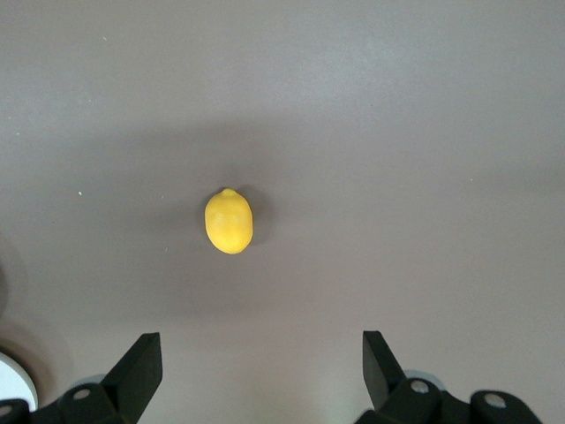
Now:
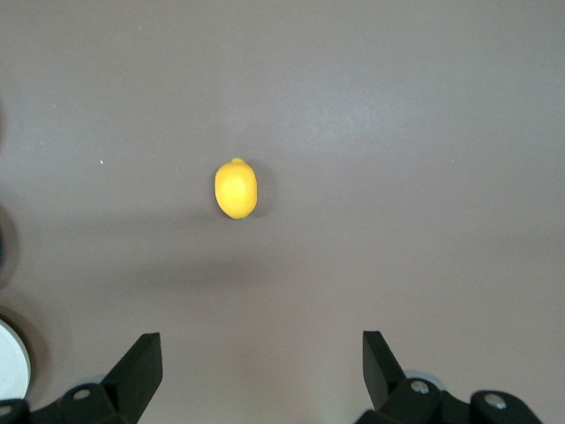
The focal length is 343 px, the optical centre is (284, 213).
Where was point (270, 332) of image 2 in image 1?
[273, 353]
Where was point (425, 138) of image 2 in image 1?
[440, 154]
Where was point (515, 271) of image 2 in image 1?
[531, 289]
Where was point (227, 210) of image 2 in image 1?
[220, 247]
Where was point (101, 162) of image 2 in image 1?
[80, 193]
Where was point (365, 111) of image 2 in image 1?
[373, 126]
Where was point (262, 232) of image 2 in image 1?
[261, 259]
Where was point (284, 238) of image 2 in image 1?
[284, 265]
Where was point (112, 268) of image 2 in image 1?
[106, 298]
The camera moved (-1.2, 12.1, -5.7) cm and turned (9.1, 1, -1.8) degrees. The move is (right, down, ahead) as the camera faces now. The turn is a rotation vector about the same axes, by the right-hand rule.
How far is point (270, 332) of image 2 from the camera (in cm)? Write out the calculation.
In image 1: (273, 353)
Lens distortion: small
With the camera's turn undone = (273, 353) rotated by (-9.1, -1, 1.8) degrees = (260, 421)
Shift in y = 421 - 332 = 89 px
Pixels from centre = 421 - 213 = 208 px
Depth = (focal length × move down - pixels from centre × move ahead) / shift = (343 × 12.1 - 208 × (-5.7)) / 89 = (4150.3 - (-1185.6)) / 89 = 5335.9 / 89 = 60.0 cm
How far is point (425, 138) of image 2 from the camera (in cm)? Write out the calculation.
In image 1: (440, 154)
Lens distortion: small
With the camera's turn undone = (440, 154) rotated by (-9.1, -1, 1.8) degrees = (432, 214)
Shift in y = 214 - 138 = 76 px
Pixels from centre = 214 - 213 = 1 px
Depth = (focal length × move down - pixels from centre × move ahead) / shift = (343 × 12.1 - 1 × (-5.7)) / 76 = (4150.3 - (-5.7)) / 76 = 4156 / 76 = 54.7 cm
